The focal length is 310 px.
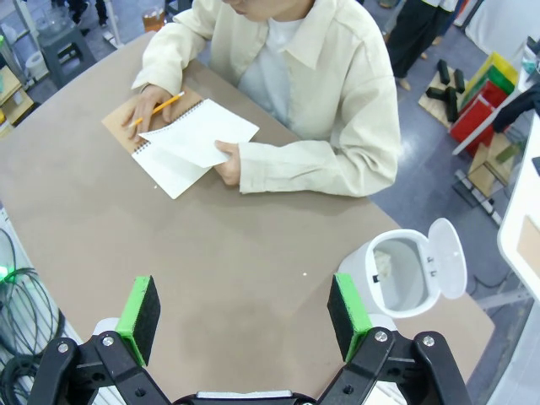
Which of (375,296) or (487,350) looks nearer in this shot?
(375,296)

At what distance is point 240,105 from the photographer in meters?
0.656

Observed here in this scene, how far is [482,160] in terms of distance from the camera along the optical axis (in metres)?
1.465

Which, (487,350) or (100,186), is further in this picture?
(487,350)

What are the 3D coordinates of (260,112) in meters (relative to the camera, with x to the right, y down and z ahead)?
(-0.020, -0.213, 0.652)

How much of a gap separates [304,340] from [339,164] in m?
0.320

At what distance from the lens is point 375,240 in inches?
16.90

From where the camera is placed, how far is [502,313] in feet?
4.817

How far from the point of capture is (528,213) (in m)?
0.692

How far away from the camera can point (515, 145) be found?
1283 millimetres

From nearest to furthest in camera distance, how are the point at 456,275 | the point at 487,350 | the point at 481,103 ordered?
1. the point at 456,275
2. the point at 487,350
3. the point at 481,103

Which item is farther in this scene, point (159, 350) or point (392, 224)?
point (392, 224)

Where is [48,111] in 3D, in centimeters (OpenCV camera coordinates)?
(-55.9, -24.7, 60.4)

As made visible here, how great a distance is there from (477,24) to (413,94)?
6.139 feet

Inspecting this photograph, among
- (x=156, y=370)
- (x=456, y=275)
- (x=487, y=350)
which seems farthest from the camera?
(x=487, y=350)

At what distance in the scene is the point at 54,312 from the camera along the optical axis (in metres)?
0.568

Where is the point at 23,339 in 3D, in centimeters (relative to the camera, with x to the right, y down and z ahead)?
(-60.9, 32.1, 52.8)

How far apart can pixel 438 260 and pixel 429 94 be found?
6.627 ft

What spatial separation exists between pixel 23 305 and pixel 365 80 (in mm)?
912

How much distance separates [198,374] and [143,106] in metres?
0.524

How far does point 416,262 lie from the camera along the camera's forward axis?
1.508ft

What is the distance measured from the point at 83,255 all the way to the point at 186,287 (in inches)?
8.44

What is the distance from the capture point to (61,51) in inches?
60.63
